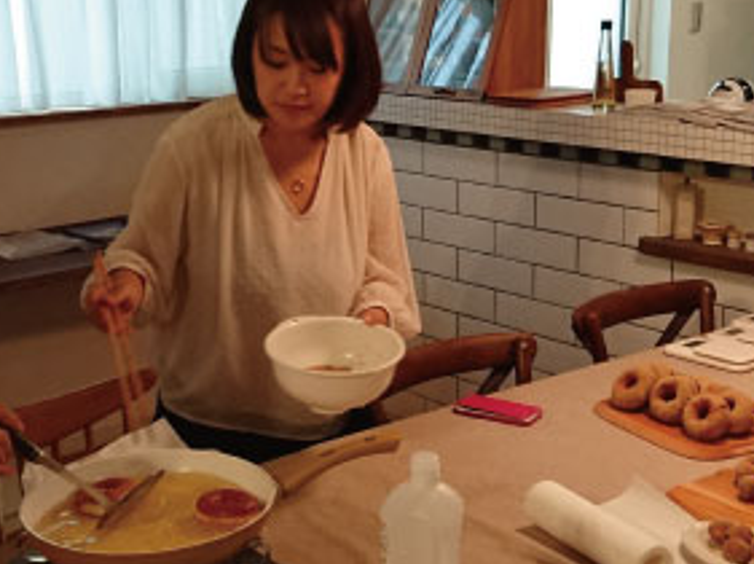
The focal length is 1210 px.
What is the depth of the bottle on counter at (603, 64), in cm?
311.5
